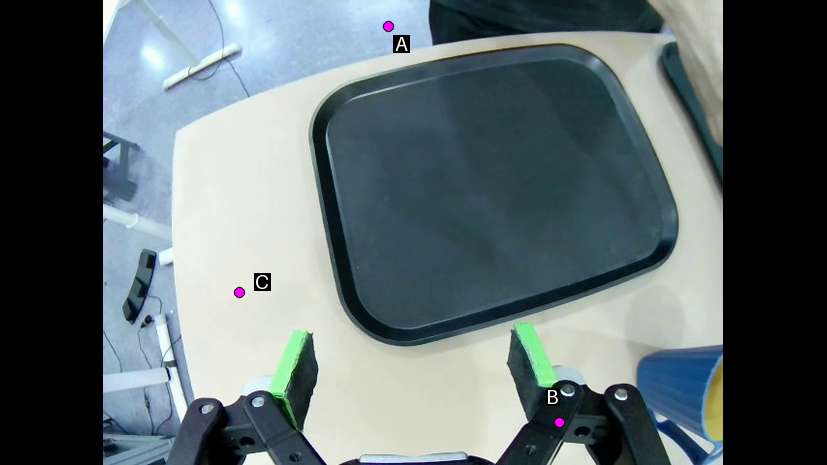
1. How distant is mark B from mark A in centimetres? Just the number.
172
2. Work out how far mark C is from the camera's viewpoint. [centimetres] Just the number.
31
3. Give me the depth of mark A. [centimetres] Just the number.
144
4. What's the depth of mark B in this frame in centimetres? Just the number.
8
